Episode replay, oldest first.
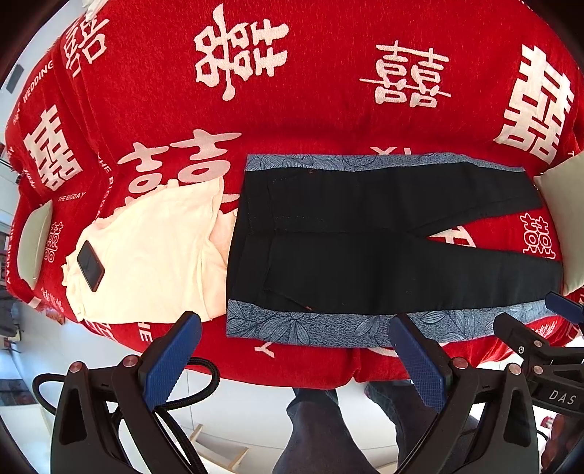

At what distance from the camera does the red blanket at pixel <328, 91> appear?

36.9 cm

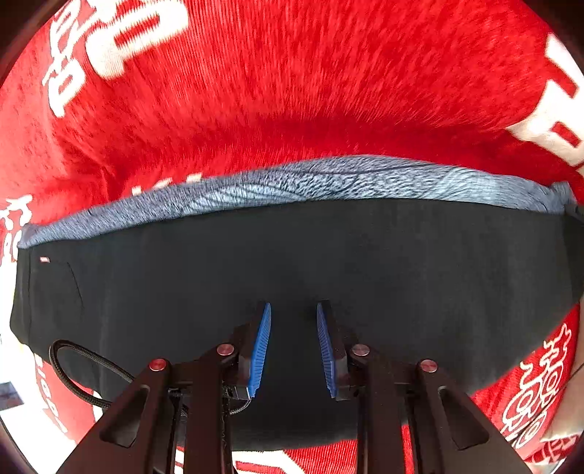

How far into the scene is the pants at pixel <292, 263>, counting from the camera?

13.8 cm

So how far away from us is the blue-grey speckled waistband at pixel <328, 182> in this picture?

14.0 cm

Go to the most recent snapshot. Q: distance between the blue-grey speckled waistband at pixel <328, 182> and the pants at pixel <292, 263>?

5.7 cm

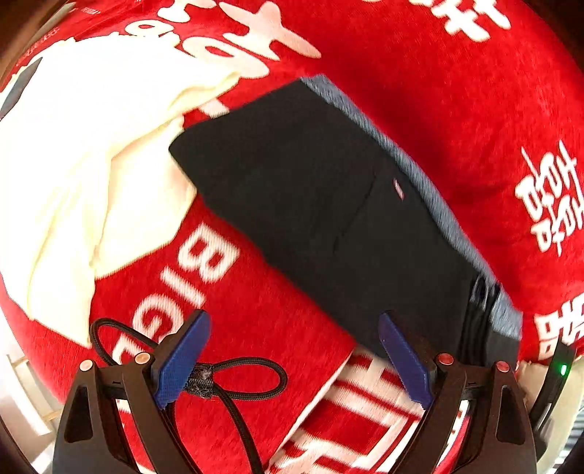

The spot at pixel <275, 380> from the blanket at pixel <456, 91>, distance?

34.2 cm

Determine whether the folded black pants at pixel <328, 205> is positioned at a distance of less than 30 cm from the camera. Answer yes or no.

Yes

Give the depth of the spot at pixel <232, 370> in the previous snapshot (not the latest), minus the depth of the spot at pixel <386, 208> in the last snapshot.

-13.6 cm

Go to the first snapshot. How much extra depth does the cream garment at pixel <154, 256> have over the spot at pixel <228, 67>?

9.6 cm

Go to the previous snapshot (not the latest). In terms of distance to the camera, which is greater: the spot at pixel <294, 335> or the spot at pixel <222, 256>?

The spot at pixel <222, 256>

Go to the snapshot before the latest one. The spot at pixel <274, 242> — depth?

14.5 cm

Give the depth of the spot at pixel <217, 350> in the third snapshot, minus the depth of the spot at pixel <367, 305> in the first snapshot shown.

-21.1 cm

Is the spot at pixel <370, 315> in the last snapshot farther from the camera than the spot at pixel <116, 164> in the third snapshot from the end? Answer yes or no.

No

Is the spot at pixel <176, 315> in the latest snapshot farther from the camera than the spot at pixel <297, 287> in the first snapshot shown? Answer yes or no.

No

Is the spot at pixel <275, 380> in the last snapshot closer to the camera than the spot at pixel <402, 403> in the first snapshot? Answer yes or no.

Yes

